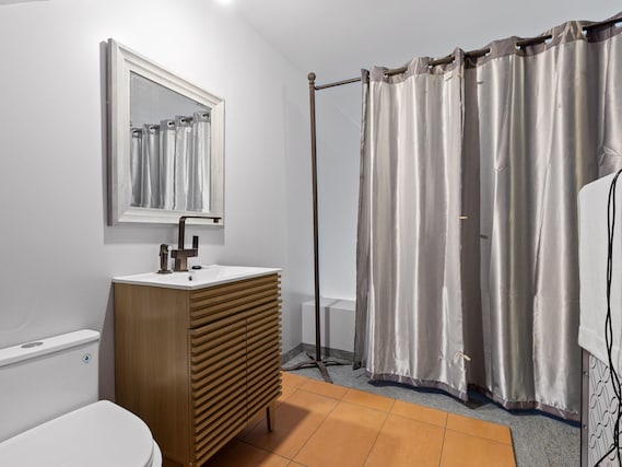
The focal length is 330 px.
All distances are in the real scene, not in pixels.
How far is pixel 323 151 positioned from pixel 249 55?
1226 mm

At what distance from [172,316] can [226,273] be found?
1.56 feet

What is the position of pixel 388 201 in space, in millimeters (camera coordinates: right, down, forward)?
(555, -228, 2360)

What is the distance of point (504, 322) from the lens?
78.1 inches

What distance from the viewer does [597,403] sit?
1.12 m

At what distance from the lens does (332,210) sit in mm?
3442

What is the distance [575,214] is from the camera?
6.04 ft

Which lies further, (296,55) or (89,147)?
(296,55)

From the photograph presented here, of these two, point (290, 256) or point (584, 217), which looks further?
point (290, 256)

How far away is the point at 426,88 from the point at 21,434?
8.49ft

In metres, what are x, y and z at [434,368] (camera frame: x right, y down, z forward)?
(0.82, 0.89, 2.19)

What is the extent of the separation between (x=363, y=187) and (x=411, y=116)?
58 cm

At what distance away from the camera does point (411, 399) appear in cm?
211

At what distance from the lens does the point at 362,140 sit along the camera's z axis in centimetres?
244

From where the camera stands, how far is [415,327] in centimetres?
220

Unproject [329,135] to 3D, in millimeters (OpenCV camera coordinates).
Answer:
(190, -1012, 3377)

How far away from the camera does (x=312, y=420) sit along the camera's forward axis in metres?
1.87

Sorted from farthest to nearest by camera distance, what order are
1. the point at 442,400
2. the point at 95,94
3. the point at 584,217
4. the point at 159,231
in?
the point at 442,400
the point at 159,231
the point at 95,94
the point at 584,217

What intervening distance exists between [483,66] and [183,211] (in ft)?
6.67

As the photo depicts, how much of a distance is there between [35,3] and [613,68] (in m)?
2.68

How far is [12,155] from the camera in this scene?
44.7 inches

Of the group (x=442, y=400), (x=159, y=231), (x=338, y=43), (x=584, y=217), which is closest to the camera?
(x=584, y=217)
